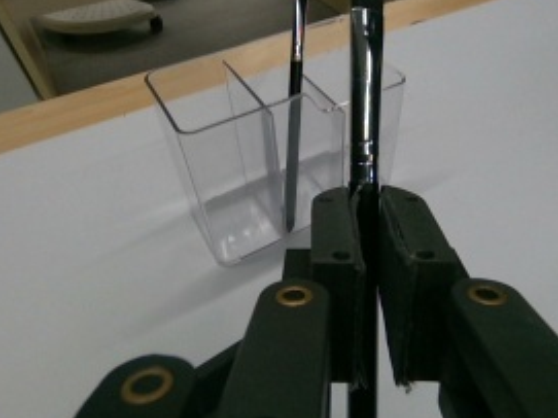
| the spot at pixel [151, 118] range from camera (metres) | 0.38 |
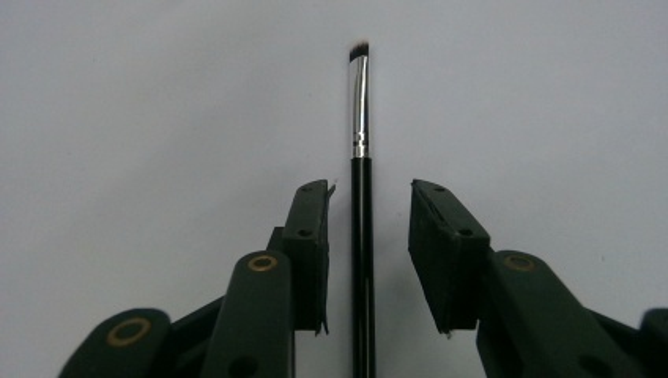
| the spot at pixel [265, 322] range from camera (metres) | 0.05 |
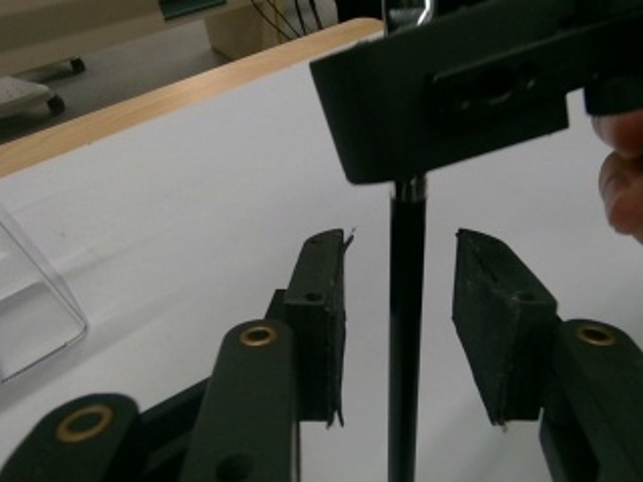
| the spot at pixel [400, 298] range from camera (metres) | 0.08 |
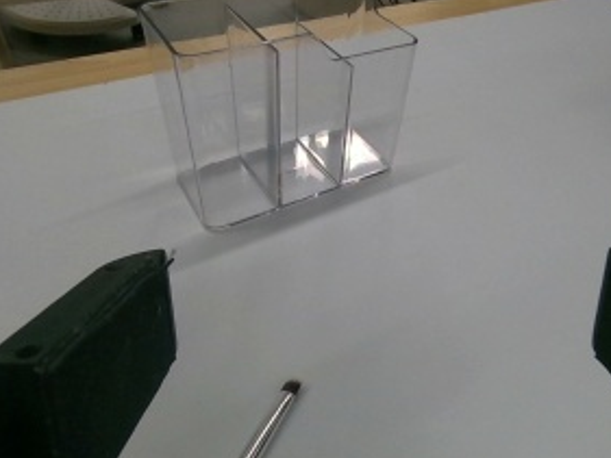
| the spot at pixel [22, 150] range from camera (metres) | 0.31 |
